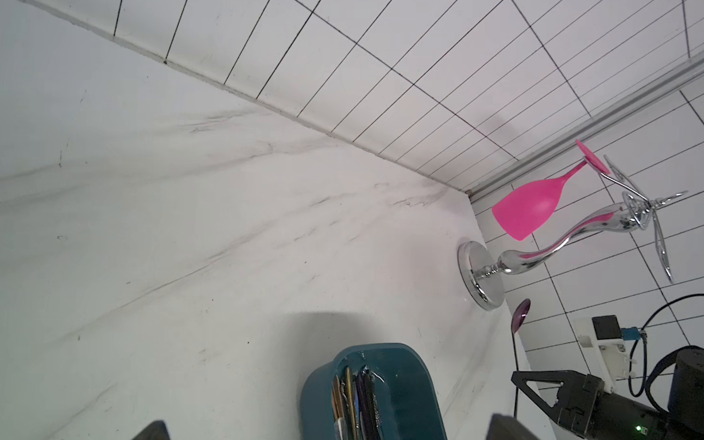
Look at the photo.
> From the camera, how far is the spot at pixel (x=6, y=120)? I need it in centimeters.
25.1 centimeters.
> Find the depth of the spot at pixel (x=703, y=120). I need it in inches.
25.9 inches.
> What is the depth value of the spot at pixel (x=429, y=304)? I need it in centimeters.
58.2 centimeters.
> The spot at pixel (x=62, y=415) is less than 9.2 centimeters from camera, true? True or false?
False.
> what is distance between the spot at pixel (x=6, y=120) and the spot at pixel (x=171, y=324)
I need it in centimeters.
20.7 centimeters.
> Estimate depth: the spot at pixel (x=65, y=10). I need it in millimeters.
312 millimeters.
